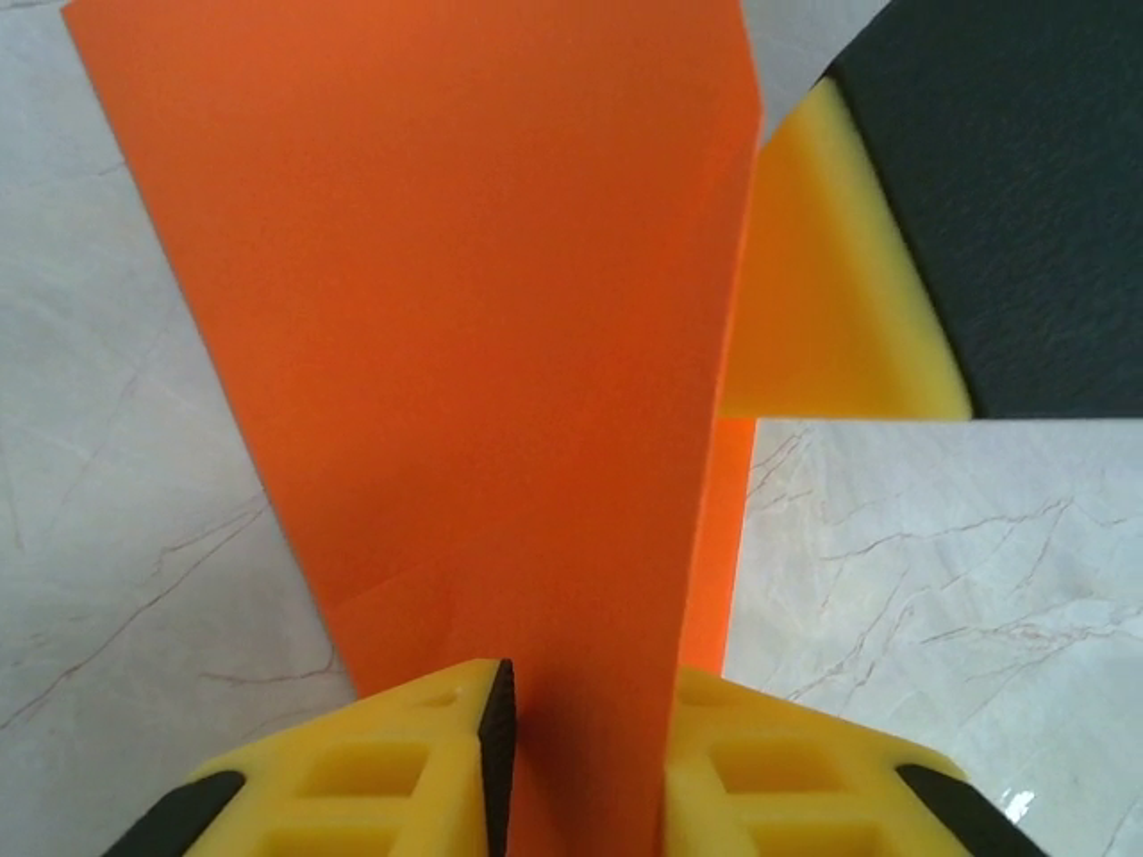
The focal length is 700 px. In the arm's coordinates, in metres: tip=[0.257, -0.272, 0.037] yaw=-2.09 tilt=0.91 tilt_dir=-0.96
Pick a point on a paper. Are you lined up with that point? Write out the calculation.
Paper: pixel (484, 322)
Where the gripper would land if it went straight down: (567, 696)
Gap right in the picture: about -0.007 m
Gap up in the picture: about 0.061 m
Picture right, in the arm's axes = (cos(yaw), sin(yaw)) = (cos(-2.09), sin(-2.09)) = (-0.496, -0.868)
Picture up, in the arm's axes = (-sin(yaw), cos(yaw)) = (0.868, -0.496)
Move = gap right * picture right + gap up * picture up = -0.007 * (-0.496, -0.868) + 0.061 * (0.868, -0.496) = (0.056, -0.024) m
Target = tip + move = (0.257, -0.272) + (0.056, -0.024) = (0.313, -0.296) m
Distance to move = sqrt(0.056^2 + (-0.024)^2) = 0.061 m
Lined up (within 0.02 m)? 0.061 >= 0.02, so no
